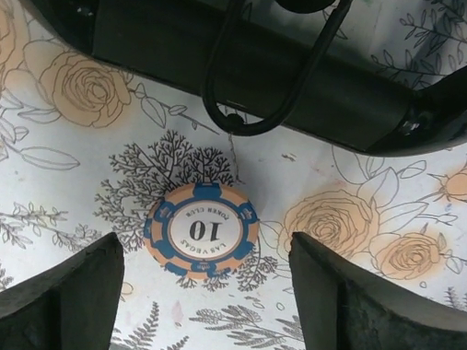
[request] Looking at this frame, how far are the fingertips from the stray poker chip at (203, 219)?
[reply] 0.009 metres
